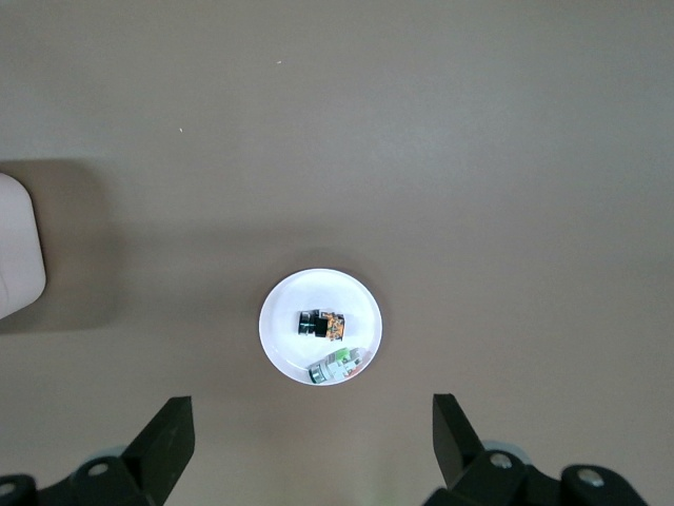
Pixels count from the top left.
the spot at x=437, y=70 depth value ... 56.3 centimetres
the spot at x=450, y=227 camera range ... 60.3 centimetres
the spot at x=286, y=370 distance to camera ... 62.6 centimetres
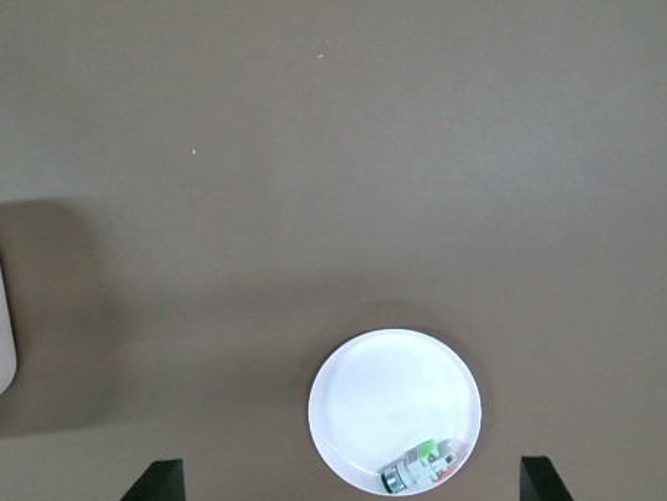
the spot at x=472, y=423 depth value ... 59.8 centimetres
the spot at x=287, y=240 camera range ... 61.7 centimetres
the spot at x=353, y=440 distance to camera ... 61.7 centimetres
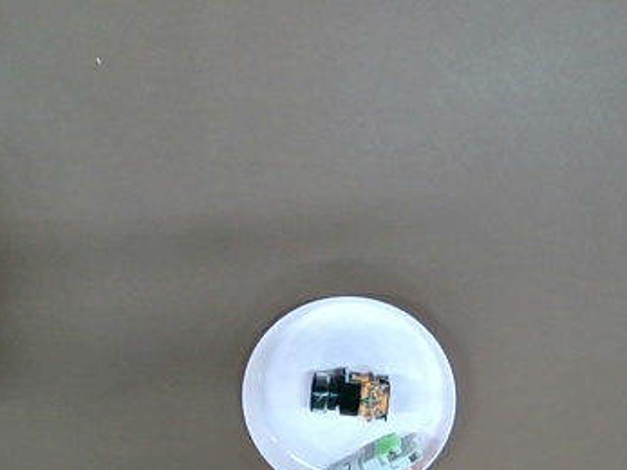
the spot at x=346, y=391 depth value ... 59.2 centimetres
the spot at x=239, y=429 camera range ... 62.9 centimetres
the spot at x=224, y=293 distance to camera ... 61.4 centimetres
